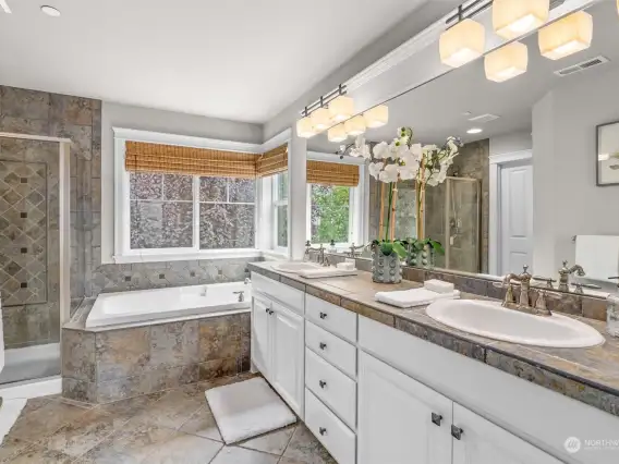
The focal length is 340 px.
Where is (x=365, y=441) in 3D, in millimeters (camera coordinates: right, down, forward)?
(232, 875, 1443)

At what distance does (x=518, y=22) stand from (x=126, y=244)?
3.35m

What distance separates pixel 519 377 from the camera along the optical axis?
0.87 meters

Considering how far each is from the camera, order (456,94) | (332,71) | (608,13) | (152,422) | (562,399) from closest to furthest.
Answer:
(562,399), (608,13), (456,94), (152,422), (332,71)

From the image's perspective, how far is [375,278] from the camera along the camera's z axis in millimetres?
1947

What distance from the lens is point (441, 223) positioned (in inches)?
73.4

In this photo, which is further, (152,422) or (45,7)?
(152,422)

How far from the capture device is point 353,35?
6.73 ft

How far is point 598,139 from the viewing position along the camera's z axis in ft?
4.08

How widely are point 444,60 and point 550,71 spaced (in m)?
0.42

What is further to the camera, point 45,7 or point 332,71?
point 332,71

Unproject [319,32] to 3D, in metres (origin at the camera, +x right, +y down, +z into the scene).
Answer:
(0.06, -1.17, 2.01)

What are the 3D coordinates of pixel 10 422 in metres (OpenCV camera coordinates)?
(-1.82, 1.16, 2.02)

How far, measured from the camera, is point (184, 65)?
2448 millimetres

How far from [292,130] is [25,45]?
6.38 ft

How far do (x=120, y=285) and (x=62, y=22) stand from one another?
7.21 feet

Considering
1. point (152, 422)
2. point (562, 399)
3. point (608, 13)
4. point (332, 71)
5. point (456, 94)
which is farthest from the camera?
point (332, 71)

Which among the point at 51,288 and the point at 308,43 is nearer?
the point at 308,43

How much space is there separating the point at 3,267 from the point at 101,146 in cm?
134

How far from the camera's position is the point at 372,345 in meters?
1.39

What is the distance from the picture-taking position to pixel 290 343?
208 centimetres

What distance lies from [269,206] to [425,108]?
7.18ft

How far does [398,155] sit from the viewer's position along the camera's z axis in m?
2.01
